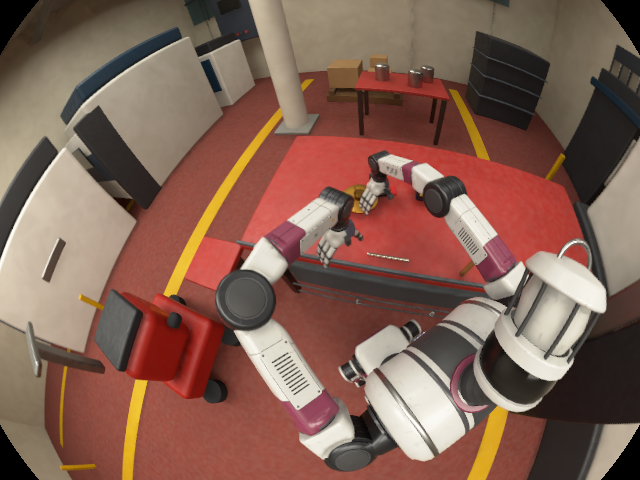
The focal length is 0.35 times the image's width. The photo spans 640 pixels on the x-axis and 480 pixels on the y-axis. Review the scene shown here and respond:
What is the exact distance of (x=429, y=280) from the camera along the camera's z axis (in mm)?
809

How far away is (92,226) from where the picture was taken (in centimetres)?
185.5

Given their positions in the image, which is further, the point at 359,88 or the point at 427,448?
the point at 359,88

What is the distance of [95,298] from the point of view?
1.926 m

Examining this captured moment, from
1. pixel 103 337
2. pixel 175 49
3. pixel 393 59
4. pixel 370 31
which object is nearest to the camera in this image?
pixel 103 337

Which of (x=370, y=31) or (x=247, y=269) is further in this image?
(x=370, y=31)

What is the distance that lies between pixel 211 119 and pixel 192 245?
9.532 ft

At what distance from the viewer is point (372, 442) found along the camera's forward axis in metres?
0.262

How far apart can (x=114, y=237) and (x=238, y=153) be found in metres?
2.264

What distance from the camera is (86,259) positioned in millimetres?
1792

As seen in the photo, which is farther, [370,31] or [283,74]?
[370,31]

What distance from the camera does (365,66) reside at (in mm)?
4127

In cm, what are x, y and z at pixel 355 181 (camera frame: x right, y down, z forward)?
(18.7, -30.8, 113.4)

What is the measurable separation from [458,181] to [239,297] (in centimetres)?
56.2

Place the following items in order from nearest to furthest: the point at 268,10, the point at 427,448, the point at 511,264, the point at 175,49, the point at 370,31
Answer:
the point at 427,448
the point at 511,264
the point at 268,10
the point at 175,49
the point at 370,31

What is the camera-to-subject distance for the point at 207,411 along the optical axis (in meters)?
1.309

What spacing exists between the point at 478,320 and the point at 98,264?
3.771 meters

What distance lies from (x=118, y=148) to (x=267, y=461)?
12.768 ft

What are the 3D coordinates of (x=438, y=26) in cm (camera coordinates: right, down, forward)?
(249.9, -450.3, 264.7)

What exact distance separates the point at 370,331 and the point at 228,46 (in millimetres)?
5677

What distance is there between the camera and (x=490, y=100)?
2.456 metres

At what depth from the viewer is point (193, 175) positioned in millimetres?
2905

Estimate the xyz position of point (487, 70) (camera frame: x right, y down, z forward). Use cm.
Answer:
(263.1, -266.2, 205.0)
